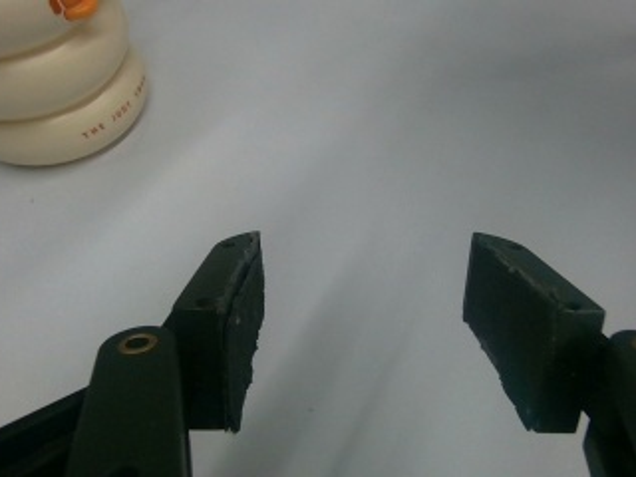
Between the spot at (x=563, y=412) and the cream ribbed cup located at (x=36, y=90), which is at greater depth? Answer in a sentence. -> I'd go with the cream ribbed cup located at (x=36, y=90).
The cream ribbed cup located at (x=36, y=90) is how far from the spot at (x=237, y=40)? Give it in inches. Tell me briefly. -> Roughly 5.7in in a straight line.
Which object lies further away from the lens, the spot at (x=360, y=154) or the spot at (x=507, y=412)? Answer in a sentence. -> I'd go with the spot at (x=360, y=154).
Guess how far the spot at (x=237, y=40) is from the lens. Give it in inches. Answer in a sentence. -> I'd say 11.8in.
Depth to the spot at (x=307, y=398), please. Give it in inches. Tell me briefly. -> About 7.1in from the camera.
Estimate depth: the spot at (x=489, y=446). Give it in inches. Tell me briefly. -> Maybe 6.8in.
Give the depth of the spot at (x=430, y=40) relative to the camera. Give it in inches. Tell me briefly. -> Somewhere near 12.1in.
